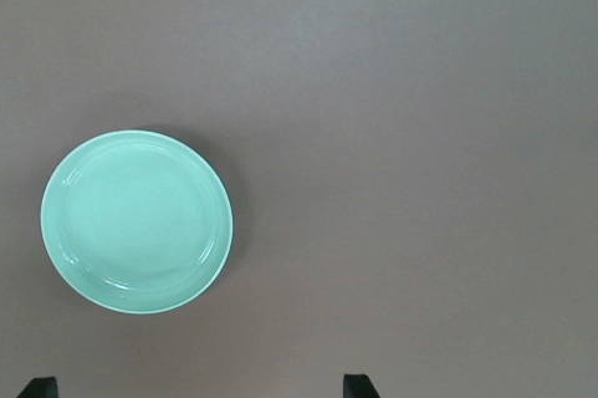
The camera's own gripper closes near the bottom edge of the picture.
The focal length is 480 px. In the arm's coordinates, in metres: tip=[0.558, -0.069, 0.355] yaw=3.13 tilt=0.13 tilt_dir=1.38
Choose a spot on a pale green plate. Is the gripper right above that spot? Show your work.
Pale green plate: at (138, 222)
Going straight down, the gripper lands at: (226, 188)
Gap right in the image ~ -0.096 m
Gap up in the image ~ -0.041 m
Image right, in the arm's axes = (cos(yaw), sin(yaw)) = (cos(3.13), sin(3.13)) = (-1.000, 0.012)
Image up, in the arm's axes = (-sin(yaw), cos(yaw)) = (-0.012, -1.000)
Move = gap right * image right + gap up * image up = -0.096 * (-1.000, 0.012) + (-0.041) * (-0.012, -1.000) = (0.096, 0.040) m
Target = tip + move = (0.558, -0.069) + (0.096, 0.040) = (0.654, -0.029) m
Length of the move = sqrt(0.096**2 + 0.040**2) = 0.104 m
Lined up (within 0.02 m)? 0.104 >= 0.02, so no
